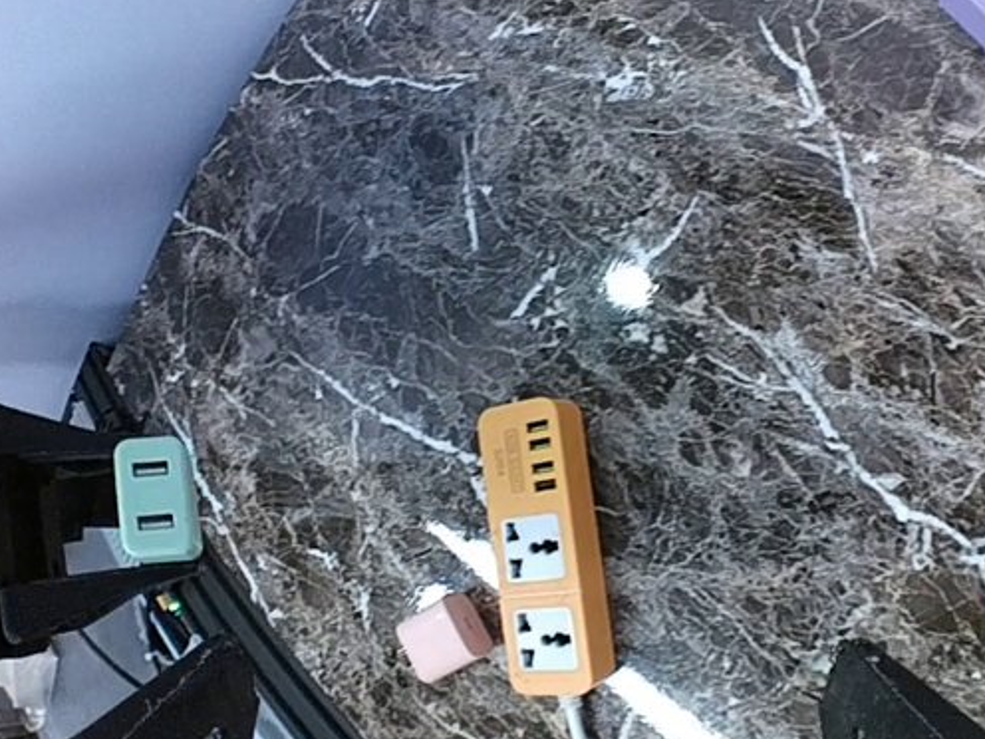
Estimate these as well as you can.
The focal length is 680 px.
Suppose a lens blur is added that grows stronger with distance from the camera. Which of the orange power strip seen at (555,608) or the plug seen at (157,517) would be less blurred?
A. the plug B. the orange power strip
A. the plug
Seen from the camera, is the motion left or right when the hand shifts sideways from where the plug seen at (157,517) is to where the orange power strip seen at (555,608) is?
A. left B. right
B. right
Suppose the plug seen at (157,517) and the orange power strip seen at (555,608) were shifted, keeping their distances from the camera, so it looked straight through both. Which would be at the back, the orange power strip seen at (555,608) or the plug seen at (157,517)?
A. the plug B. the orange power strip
B. the orange power strip
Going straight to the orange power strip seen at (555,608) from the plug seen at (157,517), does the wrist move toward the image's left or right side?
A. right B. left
A. right
